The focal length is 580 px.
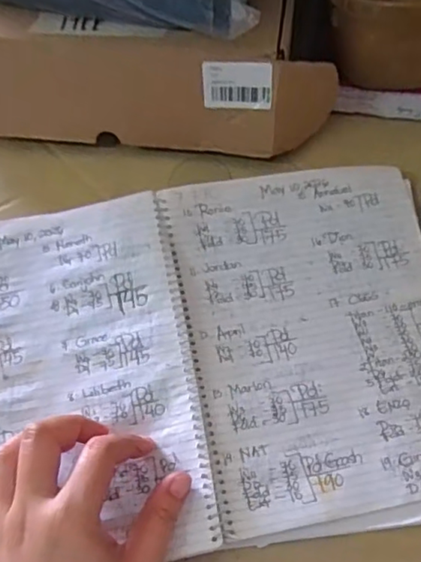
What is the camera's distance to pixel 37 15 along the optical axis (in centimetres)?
46.9

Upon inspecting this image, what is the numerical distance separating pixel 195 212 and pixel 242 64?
11.1 centimetres

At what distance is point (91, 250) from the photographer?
41.7 cm

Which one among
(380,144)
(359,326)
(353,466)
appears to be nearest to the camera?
(353,466)

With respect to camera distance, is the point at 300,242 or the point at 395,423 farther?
the point at 300,242

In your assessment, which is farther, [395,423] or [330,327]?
[330,327]

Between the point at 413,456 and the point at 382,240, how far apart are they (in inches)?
6.28

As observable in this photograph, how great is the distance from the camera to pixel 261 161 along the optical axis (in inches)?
18.84

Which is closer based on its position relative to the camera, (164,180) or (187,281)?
(187,281)

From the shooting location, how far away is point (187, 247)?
0.420 meters

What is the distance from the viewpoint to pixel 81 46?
17.94 inches

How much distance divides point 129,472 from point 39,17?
0.335 m

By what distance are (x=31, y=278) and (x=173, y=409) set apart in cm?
14.1

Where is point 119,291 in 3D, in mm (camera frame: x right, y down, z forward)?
(-61, 9, 403)

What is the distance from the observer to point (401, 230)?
0.428 meters

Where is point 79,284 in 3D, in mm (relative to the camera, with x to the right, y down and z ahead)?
(-89, 5, 409)

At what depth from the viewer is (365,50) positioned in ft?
1.530

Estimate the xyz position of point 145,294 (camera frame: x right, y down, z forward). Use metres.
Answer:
(-0.043, 0.011, 0.399)

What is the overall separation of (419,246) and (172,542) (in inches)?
10.59

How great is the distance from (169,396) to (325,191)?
19.0 centimetres

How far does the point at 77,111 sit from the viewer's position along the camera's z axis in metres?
0.477

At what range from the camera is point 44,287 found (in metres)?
0.411

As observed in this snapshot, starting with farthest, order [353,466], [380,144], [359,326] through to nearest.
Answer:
[380,144]
[359,326]
[353,466]
